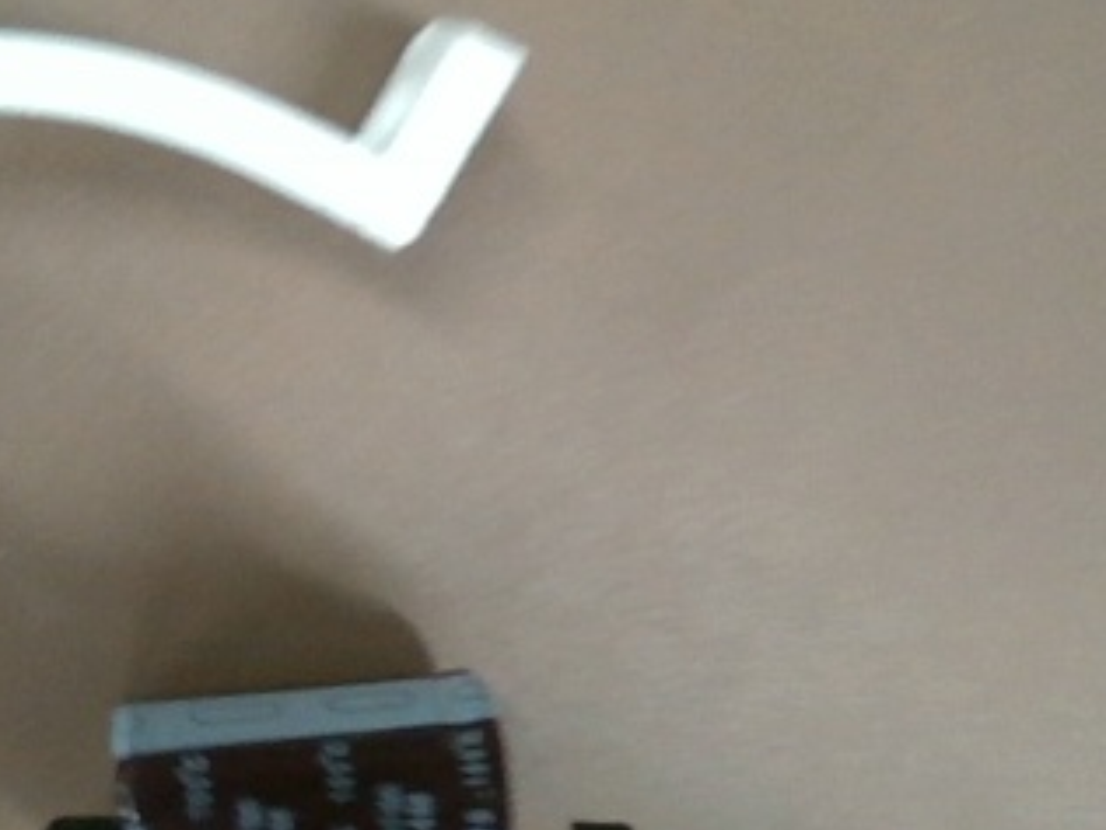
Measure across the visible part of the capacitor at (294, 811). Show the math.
Real size ≈ 4.2 cm
Edges: (121, 828), (504, 792)
Size in the image = √((504 − 121)² + (828 − 792)²) = 385 px
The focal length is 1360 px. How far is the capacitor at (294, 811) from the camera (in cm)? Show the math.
Depth = focal length × real size / size in the image = 1360 × 4.2 / 385 = 14.8 cm
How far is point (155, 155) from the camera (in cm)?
16.1
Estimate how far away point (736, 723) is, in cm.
19.0
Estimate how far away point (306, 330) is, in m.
0.169
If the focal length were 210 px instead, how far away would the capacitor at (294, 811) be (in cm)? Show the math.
Depth = focal length × real size / size in the image = 210 × 4.2 / 385 = 2.3 cm
